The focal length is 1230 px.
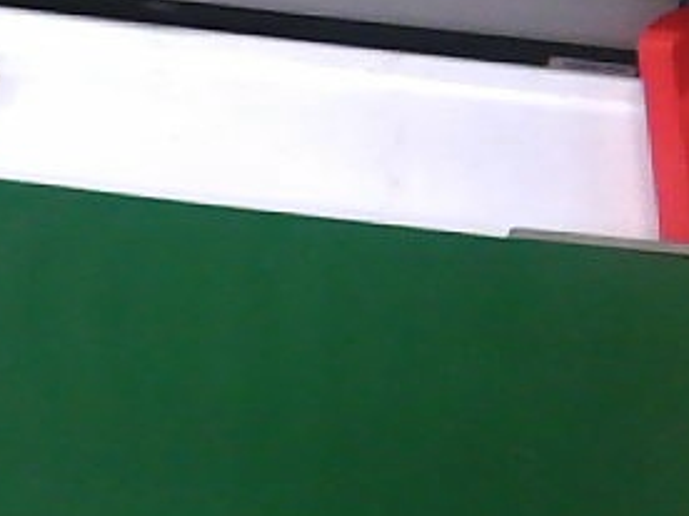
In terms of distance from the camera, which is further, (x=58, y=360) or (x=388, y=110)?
(x=388, y=110)

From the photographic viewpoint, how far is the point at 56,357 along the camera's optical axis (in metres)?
0.355

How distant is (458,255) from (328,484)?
0.095 metres

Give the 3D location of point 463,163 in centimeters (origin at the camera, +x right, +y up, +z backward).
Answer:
(4.9, 3.9, -52.5)

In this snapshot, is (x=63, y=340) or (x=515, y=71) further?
(x=515, y=71)

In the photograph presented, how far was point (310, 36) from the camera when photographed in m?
0.573

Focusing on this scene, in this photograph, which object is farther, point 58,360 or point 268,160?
point 268,160

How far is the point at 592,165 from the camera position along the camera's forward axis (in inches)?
20.86

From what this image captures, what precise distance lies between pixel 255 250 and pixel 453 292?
2.46 inches

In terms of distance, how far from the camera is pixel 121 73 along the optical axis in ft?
1.788

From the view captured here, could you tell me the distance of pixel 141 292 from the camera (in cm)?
37.3

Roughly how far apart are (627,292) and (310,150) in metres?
0.175

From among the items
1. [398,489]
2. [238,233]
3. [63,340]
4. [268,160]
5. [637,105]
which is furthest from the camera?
[637,105]

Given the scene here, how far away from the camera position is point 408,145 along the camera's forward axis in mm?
529

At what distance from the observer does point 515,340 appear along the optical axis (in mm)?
375

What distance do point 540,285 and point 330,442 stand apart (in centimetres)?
8.9

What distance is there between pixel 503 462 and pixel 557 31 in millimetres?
273

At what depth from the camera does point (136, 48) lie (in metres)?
0.557

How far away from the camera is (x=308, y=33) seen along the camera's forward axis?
57.3cm

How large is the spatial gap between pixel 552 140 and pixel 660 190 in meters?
0.070

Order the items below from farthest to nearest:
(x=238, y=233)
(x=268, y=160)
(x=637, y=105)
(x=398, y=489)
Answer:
(x=637, y=105), (x=268, y=160), (x=238, y=233), (x=398, y=489)

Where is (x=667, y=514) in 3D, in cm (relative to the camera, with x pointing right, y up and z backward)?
(8.6, -6.9, -34.1)

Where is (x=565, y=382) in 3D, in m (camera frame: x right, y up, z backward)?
(0.063, -0.036, -0.367)
